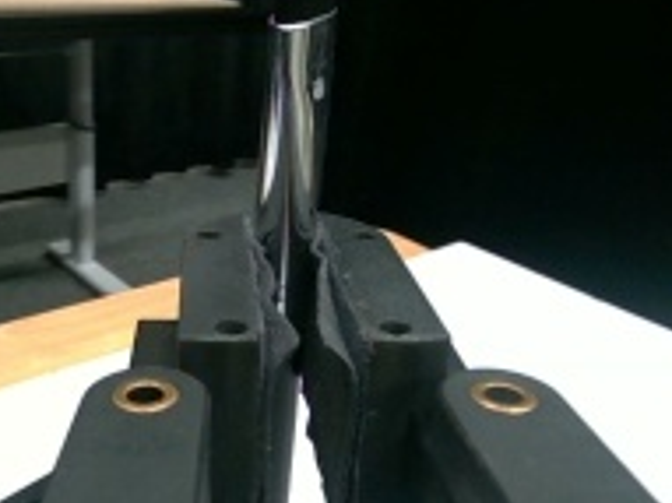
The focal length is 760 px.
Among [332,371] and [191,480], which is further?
[332,371]

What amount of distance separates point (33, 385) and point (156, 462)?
1.258 feet

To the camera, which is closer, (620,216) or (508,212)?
(620,216)

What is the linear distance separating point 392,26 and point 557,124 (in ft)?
1.250

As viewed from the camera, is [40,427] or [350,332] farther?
[40,427]

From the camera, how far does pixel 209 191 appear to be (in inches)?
100.52

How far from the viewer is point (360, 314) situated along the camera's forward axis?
0.292 feet

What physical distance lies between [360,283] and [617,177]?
1088 millimetres

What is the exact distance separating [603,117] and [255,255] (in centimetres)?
110.0

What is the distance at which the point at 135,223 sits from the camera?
2.209 meters

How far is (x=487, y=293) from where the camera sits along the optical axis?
0.618 m

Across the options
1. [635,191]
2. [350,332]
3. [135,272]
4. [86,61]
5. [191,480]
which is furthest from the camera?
[135,272]

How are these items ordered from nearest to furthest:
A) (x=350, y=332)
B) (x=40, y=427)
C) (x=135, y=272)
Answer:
(x=350, y=332)
(x=40, y=427)
(x=135, y=272)

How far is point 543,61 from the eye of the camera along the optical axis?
118.6 cm

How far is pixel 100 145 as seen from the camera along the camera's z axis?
7.378ft

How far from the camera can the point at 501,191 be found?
1.268 metres

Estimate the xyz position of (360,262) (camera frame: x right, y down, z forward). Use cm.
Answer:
(0.3, 0.2, 10.3)

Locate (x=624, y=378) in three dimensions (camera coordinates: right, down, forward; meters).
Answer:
(0.186, 0.084, 0.526)

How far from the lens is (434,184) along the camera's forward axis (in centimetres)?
137.3

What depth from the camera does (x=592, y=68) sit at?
44.37 inches

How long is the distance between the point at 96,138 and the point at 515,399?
7.548 ft

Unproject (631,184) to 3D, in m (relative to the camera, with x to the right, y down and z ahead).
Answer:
(0.389, -0.086, 1.100)

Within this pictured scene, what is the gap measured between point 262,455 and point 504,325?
49.8cm
